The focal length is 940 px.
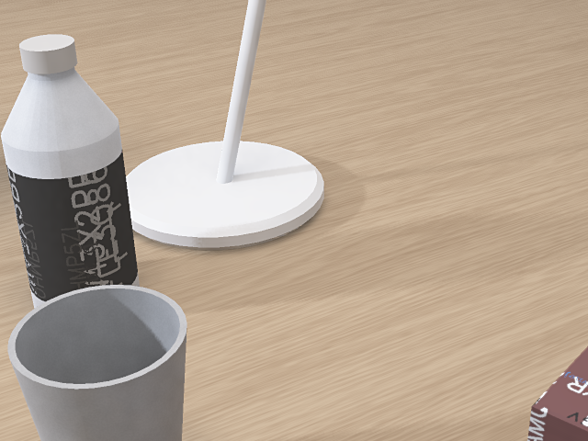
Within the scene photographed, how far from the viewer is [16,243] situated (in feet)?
2.181

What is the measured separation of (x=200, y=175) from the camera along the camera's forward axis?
2.332 ft

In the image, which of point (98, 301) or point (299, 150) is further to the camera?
point (299, 150)

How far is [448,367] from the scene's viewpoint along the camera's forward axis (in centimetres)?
52.7

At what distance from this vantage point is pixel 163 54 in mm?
1019

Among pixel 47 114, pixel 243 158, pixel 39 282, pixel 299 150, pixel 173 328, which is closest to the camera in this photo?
pixel 173 328

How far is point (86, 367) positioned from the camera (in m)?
0.444

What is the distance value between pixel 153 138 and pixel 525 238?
0.341m

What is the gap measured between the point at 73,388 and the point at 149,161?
384 millimetres

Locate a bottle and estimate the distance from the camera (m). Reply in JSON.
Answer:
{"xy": [67, 176], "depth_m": 0.525}

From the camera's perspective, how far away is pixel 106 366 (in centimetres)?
44.8

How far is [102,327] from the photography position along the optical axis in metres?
0.440

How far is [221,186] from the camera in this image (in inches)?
27.29

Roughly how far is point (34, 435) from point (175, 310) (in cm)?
13.0

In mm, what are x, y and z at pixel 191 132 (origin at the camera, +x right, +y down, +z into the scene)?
(-91, -78, 829)

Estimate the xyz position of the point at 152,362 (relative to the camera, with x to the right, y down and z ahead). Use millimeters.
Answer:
(-67, 67, 443)

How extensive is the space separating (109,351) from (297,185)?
10.92 inches

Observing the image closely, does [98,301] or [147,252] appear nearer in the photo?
[98,301]
